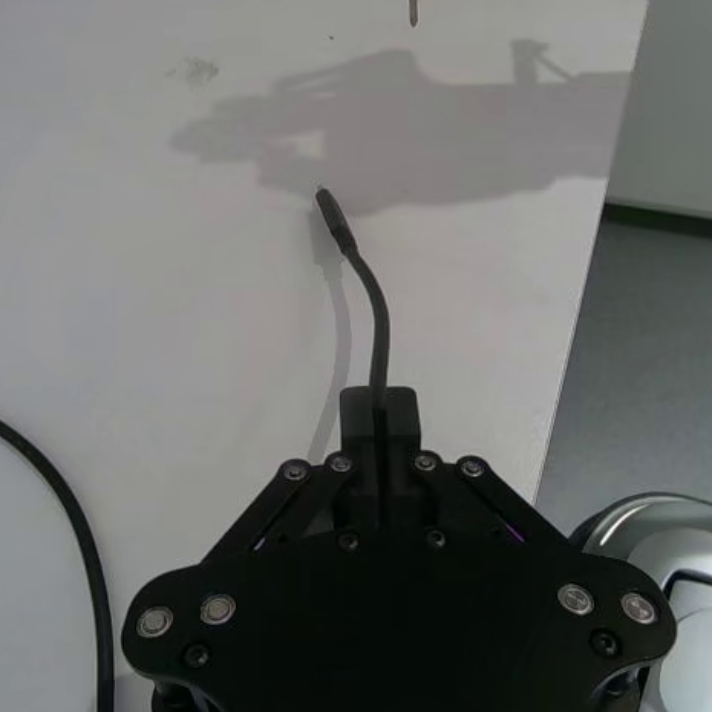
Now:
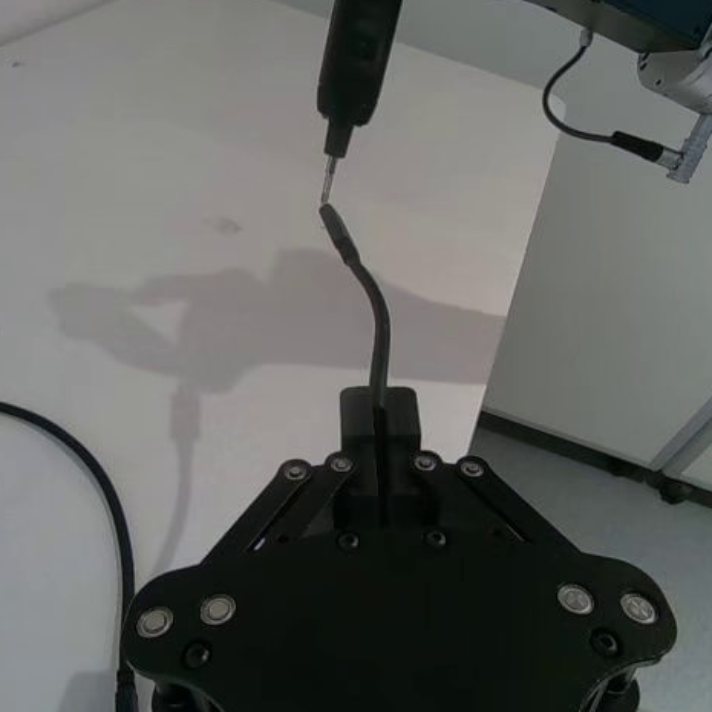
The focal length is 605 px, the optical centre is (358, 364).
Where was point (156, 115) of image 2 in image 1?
out of view
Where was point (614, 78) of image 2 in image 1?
out of view
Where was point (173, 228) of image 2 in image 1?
[133, 93]
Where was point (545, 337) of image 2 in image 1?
[684, 97]
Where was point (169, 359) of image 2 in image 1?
[138, 289]
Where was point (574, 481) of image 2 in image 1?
out of view
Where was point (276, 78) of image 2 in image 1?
out of view
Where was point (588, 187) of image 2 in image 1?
out of view
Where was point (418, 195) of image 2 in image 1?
out of view
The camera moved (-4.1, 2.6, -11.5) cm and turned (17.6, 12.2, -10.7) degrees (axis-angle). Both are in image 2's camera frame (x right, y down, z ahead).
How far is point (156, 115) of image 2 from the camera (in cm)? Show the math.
Same point in image 1: out of view, so can't triangulate
Estimated depth ≈ 61.1 cm
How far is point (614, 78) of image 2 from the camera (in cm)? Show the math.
Same point in image 1: out of view, so can't triangulate
Estimated depth ≈ 71.9 cm
